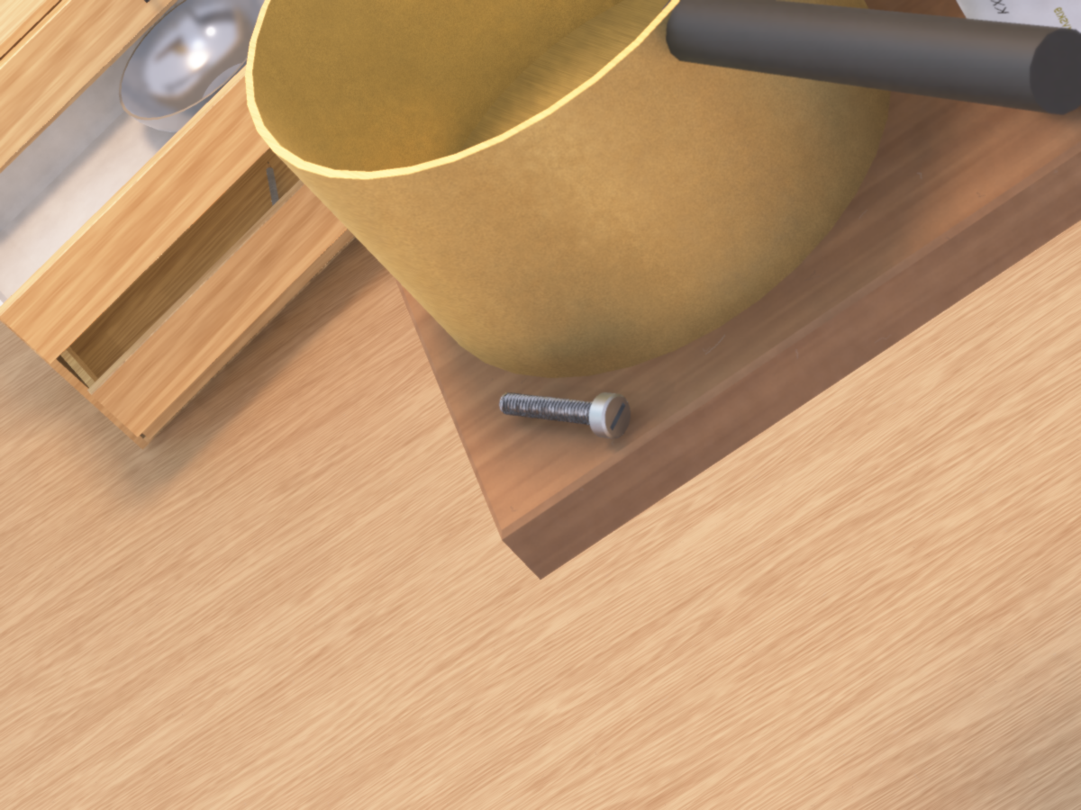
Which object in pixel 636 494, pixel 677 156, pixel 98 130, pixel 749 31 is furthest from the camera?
pixel 98 130

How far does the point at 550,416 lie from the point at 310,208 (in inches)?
64.18

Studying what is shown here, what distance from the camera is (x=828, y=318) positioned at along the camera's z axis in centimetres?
78.9

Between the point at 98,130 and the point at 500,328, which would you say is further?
the point at 98,130

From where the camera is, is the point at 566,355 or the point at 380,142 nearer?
the point at 566,355

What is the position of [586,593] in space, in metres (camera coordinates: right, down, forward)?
(0.041, 0.167, 2.112)

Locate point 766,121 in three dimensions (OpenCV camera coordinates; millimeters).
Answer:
(73, -92, 774)

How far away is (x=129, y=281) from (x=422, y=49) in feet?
4.553

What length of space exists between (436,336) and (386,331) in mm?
1599

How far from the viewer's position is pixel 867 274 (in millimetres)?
789

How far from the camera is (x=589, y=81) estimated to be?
28.87 inches

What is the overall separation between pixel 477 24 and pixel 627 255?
0.617ft

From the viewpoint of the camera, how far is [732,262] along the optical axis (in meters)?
0.794

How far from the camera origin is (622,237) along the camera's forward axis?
0.775 metres

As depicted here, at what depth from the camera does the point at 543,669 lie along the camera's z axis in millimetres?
2085

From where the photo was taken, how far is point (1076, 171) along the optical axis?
0.779 metres

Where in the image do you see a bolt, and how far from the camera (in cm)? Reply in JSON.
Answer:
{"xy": [595, 413], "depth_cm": 79.6}

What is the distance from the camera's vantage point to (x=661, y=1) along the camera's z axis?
0.930m
